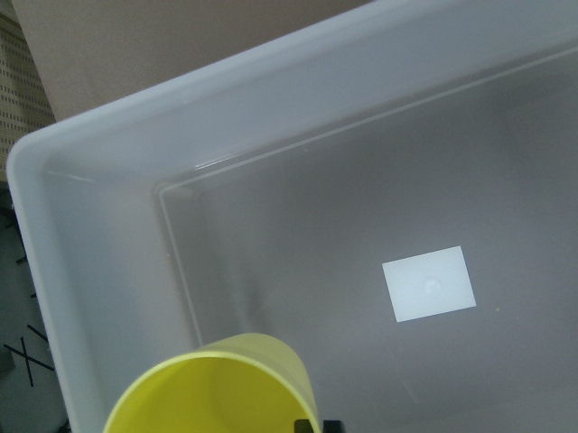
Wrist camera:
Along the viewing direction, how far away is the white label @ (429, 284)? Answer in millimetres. about 238 mm
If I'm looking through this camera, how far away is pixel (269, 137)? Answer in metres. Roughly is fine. about 0.25 m
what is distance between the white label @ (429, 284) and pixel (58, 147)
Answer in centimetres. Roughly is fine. about 20 cm
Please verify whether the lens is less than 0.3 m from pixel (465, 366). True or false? true
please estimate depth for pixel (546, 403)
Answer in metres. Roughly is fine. about 0.23 m
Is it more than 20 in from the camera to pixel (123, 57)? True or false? false
